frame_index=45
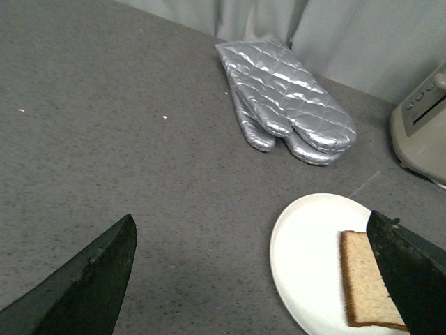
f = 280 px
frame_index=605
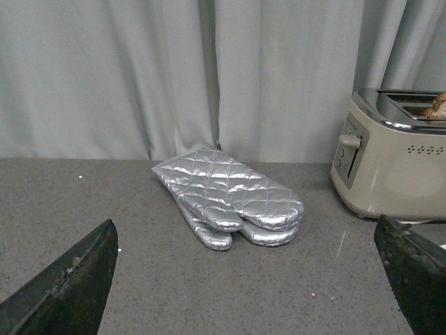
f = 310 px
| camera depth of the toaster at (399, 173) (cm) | 47.2 |
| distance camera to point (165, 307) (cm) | 37.8 |
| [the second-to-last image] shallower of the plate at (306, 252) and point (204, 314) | point (204, 314) |
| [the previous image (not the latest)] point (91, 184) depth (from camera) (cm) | 32.5 |
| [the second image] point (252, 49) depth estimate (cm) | 54.1 |
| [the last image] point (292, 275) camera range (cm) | 43.1 |
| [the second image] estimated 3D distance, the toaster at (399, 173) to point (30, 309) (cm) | 51.3 |
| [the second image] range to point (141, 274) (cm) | 41.9 |
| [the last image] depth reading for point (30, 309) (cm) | 6.1 |
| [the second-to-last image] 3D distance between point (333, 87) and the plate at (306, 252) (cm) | 37.3 |
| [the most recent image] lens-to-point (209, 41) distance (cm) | 55.8 |
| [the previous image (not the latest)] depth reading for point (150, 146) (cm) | 37.6 |
